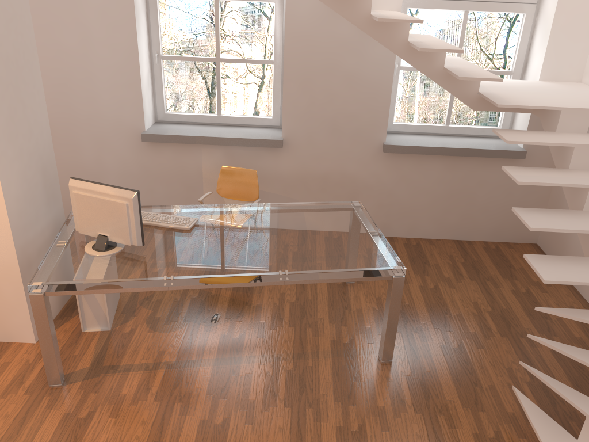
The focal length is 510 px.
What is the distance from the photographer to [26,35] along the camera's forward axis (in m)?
3.25

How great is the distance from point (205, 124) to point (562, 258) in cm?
351

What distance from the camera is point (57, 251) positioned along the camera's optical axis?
323cm

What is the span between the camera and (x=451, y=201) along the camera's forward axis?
16.7ft

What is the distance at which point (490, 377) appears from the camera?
3431 millimetres

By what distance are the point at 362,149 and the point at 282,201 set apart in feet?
3.11

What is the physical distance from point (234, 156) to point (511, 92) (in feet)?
8.21

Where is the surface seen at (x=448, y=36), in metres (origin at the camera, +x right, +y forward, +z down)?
(1.94, 6.41, -2.32)

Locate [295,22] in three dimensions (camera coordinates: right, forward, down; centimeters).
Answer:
(1, 442, -172)

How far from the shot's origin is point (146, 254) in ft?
10.6

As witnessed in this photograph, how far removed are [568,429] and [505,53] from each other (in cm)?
492

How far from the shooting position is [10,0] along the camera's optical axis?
120 inches

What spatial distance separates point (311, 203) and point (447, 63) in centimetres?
156

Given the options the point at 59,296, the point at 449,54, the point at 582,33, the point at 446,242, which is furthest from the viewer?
the point at 449,54

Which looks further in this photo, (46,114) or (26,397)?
(46,114)

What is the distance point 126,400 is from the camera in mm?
3114

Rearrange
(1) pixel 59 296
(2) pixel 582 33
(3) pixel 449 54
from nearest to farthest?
(1) pixel 59 296
(2) pixel 582 33
(3) pixel 449 54

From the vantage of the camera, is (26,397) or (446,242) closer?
(26,397)

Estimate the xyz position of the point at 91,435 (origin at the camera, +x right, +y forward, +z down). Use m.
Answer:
(-1.14, 2.87, 1.21)

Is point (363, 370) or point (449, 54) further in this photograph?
point (449, 54)

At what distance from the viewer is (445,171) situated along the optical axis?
497 centimetres

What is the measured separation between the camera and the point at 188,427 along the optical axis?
295 cm

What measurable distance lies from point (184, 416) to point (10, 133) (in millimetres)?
2020
